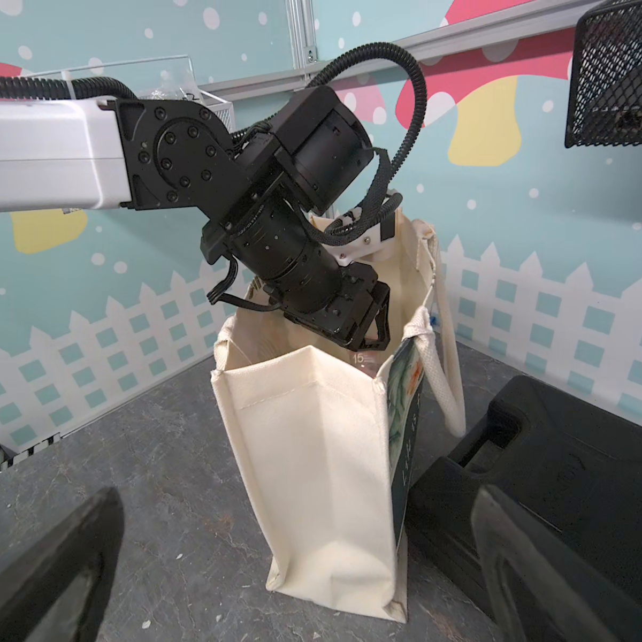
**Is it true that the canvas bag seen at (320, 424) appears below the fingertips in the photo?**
no

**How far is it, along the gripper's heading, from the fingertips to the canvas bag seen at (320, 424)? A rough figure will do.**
0.14 m

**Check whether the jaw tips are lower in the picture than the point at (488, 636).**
no

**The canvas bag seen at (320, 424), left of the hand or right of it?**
right

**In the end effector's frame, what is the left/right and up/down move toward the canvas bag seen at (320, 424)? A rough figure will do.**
right: 0.01 m, then down: 0.10 m

